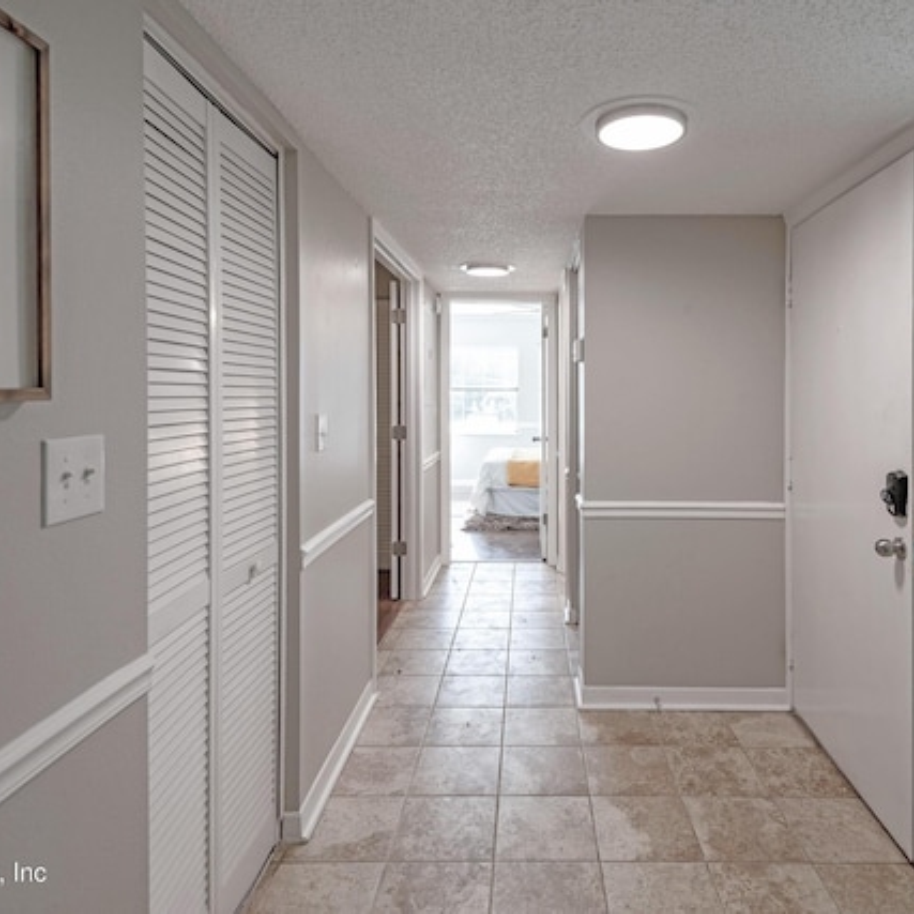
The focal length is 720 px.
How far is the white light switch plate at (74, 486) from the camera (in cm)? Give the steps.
Opposite edges: (74, 436), (73, 520)
Physical size ≈ 12.2 cm
Size in pixels = √((74 − 73)² + (520 − 436)²) = 84 px
Depth = focal length × physical size ÷ size in pixels = 720 × 12.2 ÷ 84 = 104.6 cm
